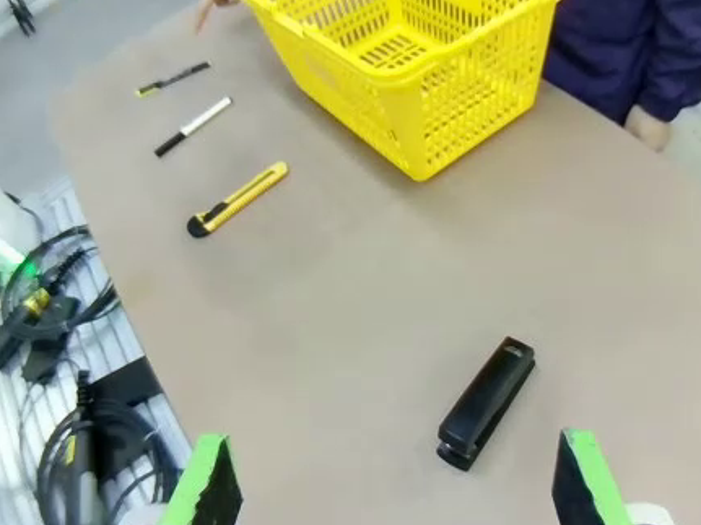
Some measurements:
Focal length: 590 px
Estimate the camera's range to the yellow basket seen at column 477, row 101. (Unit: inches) That's 24.0 inches.
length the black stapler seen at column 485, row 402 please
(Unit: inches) 4.7 inches, roughly.
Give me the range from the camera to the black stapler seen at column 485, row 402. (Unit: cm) Somewhere near 46.9 centimeters.
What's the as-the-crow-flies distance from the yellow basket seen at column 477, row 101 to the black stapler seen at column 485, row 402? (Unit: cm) It comes to 31.8 centimeters.
